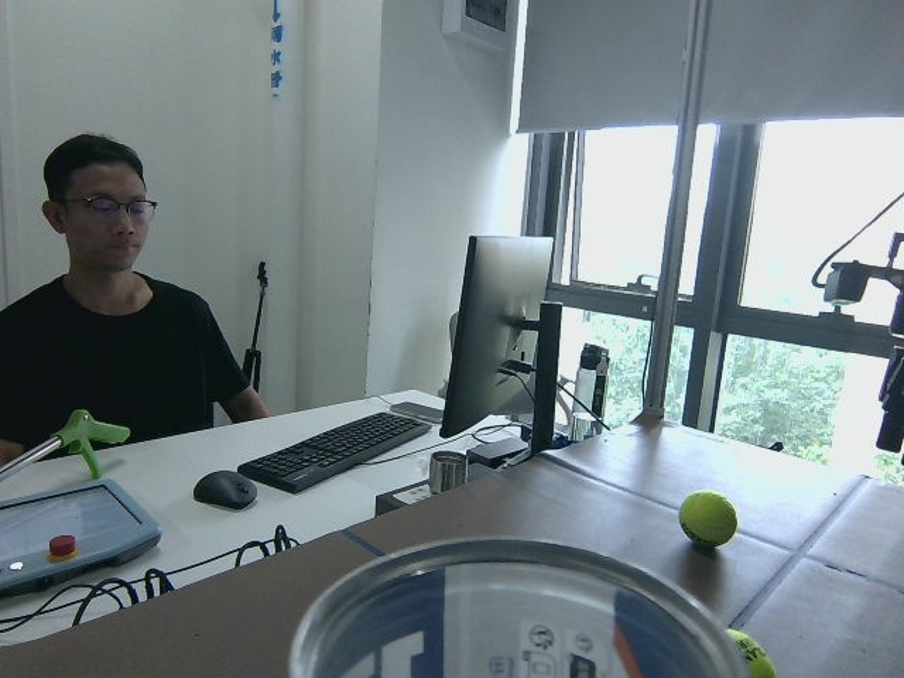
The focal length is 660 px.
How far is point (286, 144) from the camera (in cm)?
244.7
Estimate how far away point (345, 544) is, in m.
0.740
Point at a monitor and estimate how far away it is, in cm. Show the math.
Location: (506, 328)
Endpoints: (499, 412), (524, 236)
Apparent size = sqrt((524 - 499)**2 + (412 - 236)**2) = 178 px
Actual size ~ 33.0 cm
Distance from the camera = focal length * actual size / apparent size = 660 * 33.0 / 178 = 122.4 cm
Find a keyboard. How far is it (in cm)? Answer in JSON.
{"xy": [302, 465], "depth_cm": 118.4}
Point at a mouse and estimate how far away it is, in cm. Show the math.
Location: (221, 488)
Endpoints: (194, 489), (256, 489)
Apparent size = 256 - 194 = 62 px
Actual size ~ 9.8 cm
Distance from the camera = focal length * actual size / apparent size = 660 * 9.8 / 62 = 104.3 cm
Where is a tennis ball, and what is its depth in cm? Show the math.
Location: (708, 516)
Endpoints: (680, 518), (736, 518)
Apparent size = 736 - 680 = 56 px
Actual size ~ 6.4 cm
Distance from the camera = focal length * actual size / apparent size = 660 * 6.4 / 56 = 75.4 cm
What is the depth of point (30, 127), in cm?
209.1
